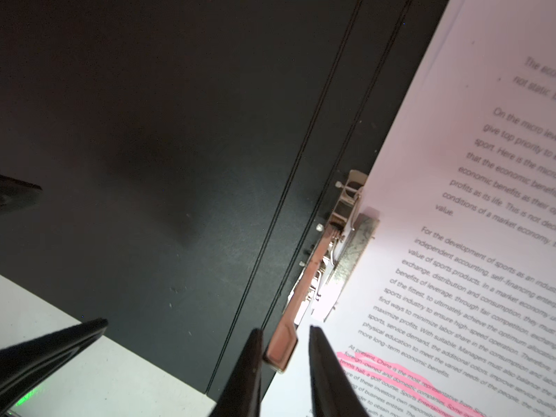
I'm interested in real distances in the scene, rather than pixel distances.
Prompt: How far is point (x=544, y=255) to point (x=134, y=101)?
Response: Roughly 0.229 meters

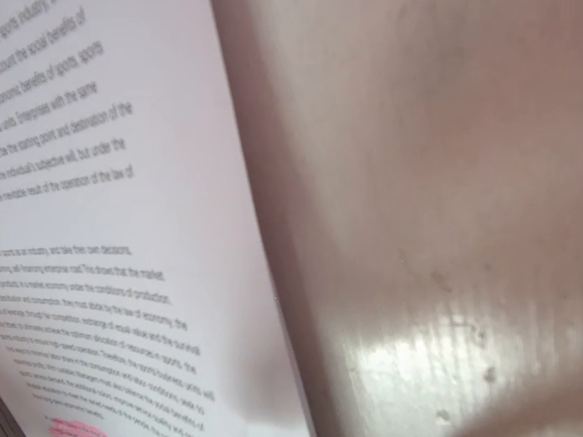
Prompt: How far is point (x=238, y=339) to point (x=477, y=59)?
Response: Roughly 0.085 meters

